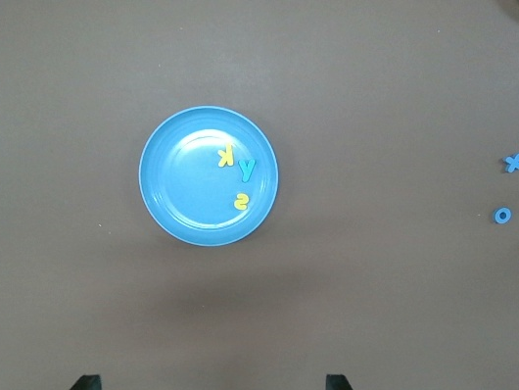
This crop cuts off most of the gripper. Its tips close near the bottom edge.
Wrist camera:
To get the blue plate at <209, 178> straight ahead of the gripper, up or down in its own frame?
up
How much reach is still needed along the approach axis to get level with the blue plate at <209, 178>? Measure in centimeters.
40.3
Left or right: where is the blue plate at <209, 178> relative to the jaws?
left
